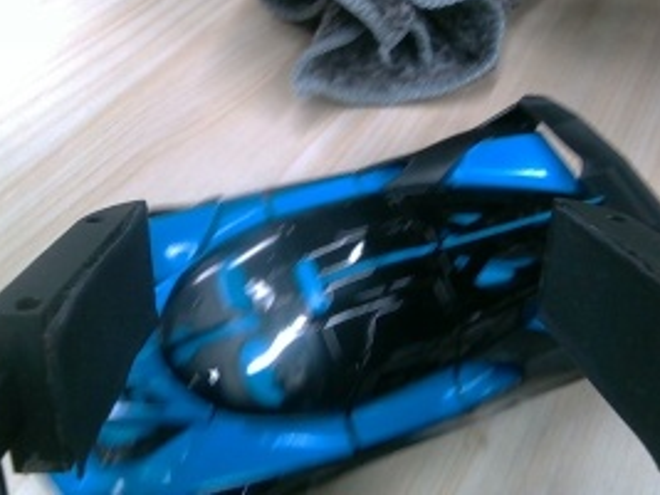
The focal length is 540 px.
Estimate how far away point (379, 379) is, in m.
0.109
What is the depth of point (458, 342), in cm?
11.2
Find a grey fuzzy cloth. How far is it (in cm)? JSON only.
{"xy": [409, 33], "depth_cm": 18.5}
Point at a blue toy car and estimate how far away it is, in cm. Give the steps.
Position in the image: (347, 283)
Edge pixels: (314, 182), (396, 444)
Size in pixels = sqrt((396 - 314)^2 + (444 - 182)^2) = 275 px
Real size: about 6.2 cm
Distance from the camera = focal length * real size / size in pixels = 540 * 6.2 / 275 = 12.2 cm
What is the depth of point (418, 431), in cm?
11.0
